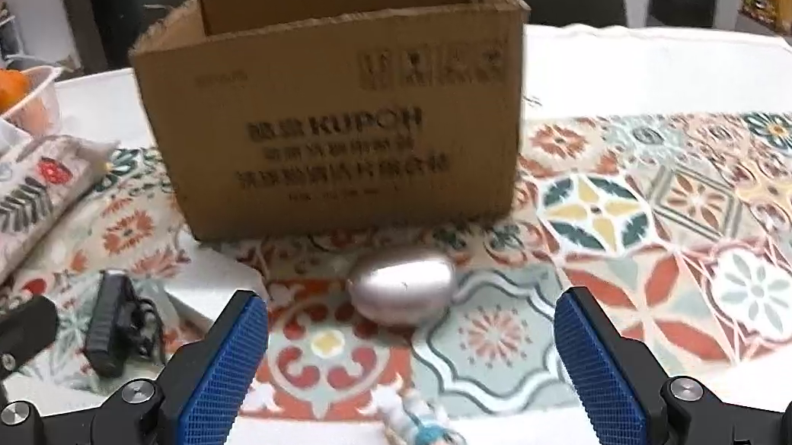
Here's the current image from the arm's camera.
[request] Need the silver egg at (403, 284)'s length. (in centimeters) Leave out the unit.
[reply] 5.9
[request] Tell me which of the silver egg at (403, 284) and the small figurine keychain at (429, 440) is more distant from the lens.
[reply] silver egg
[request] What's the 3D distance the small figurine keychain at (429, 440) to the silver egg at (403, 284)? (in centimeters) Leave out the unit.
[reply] 8.9
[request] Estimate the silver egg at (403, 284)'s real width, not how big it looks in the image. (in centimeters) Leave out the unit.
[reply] 4.1
